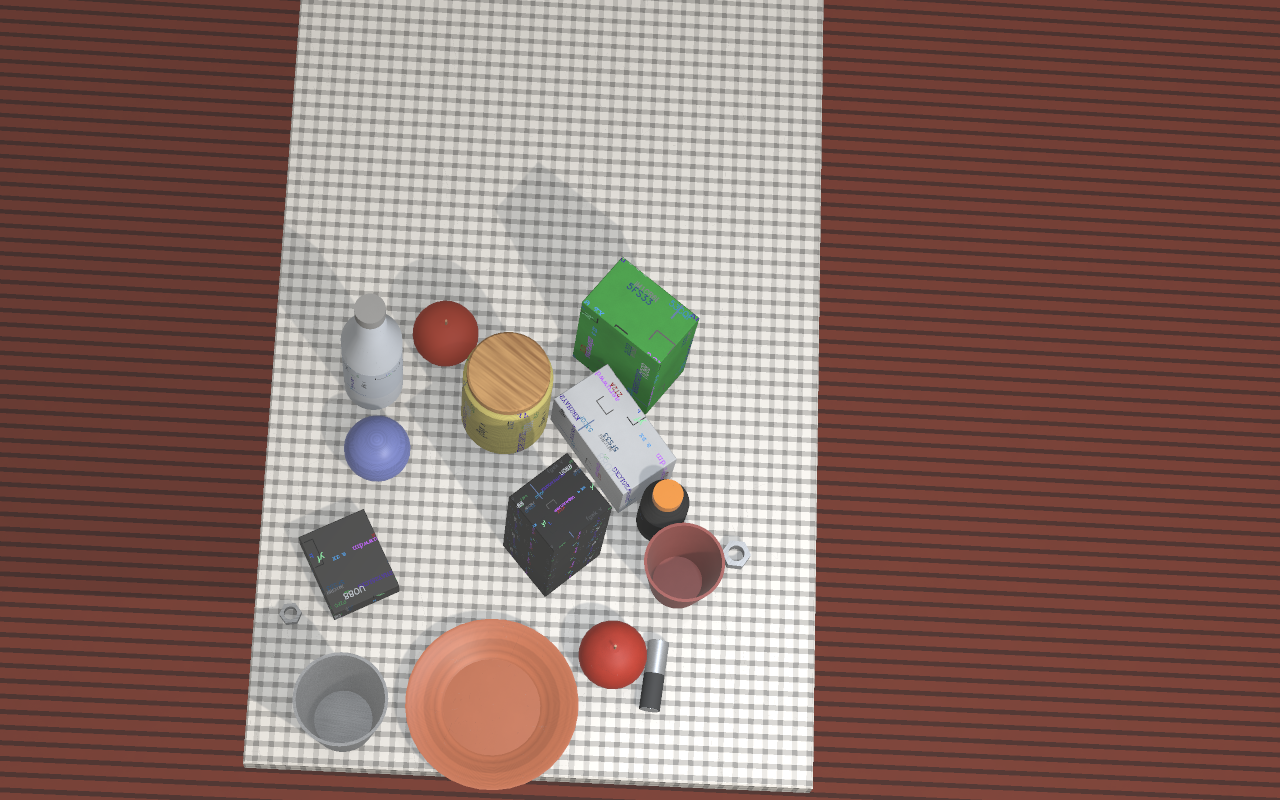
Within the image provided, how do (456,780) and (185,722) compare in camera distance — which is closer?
(456,780)

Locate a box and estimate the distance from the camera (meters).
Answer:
[556,524], 2.586 meters

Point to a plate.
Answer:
[491,704]

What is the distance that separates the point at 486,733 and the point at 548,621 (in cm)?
13.0

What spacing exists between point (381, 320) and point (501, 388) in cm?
14.7

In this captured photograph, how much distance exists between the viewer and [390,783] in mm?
3380

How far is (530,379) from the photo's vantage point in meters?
2.673

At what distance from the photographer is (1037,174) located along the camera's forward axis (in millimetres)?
3687

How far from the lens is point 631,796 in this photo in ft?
11.149

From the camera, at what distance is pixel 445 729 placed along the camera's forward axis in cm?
270.6

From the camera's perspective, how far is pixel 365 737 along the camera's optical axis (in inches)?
102.08

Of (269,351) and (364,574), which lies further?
(269,351)

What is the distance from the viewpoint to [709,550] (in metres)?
2.727

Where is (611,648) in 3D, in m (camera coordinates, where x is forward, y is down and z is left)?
(2.684, 0.243, 0.028)

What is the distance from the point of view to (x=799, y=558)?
2.791 meters

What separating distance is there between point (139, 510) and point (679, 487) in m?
1.015

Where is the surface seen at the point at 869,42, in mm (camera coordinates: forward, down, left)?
(3725, -485, -312)

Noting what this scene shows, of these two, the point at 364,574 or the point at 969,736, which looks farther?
the point at 969,736

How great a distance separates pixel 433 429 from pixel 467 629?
21.6cm
